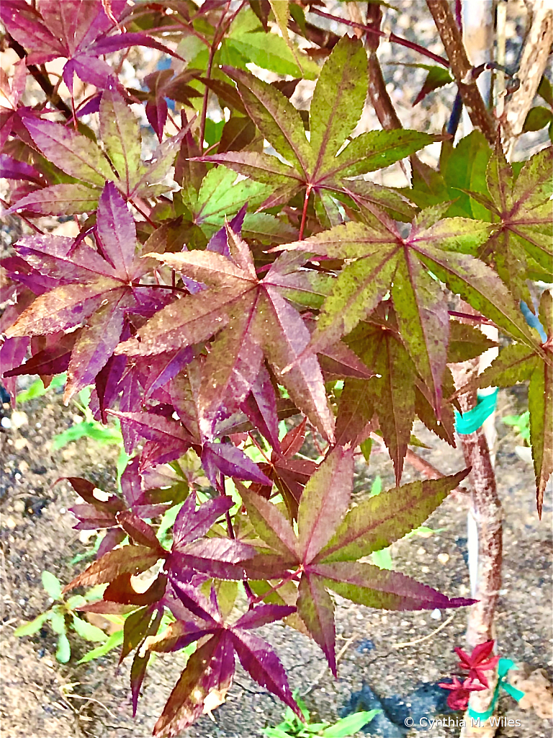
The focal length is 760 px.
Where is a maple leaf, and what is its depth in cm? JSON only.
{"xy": [410, 283], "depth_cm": 24.1}
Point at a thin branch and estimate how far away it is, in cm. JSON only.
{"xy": [382, 34], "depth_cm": 31.5}
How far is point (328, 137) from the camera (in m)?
0.263
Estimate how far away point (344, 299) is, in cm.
23.3
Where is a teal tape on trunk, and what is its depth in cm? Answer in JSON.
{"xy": [502, 685], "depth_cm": 50.5}
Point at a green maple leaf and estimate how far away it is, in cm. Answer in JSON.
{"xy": [325, 133], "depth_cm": 26.3}
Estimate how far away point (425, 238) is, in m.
0.245
